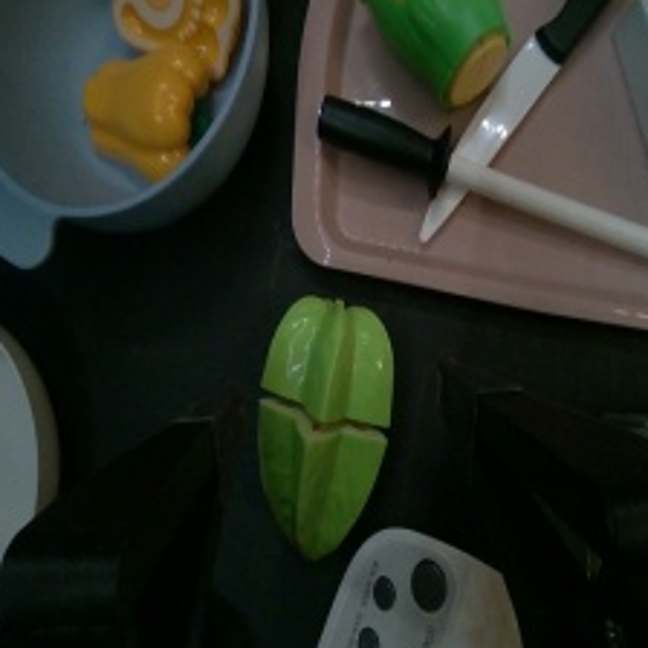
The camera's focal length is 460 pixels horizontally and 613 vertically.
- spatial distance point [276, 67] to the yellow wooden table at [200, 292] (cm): yellow wooden table not found
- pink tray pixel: [585, 267]
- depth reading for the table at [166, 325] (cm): 20.7
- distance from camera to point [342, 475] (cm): 17.2
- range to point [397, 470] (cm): 18.8
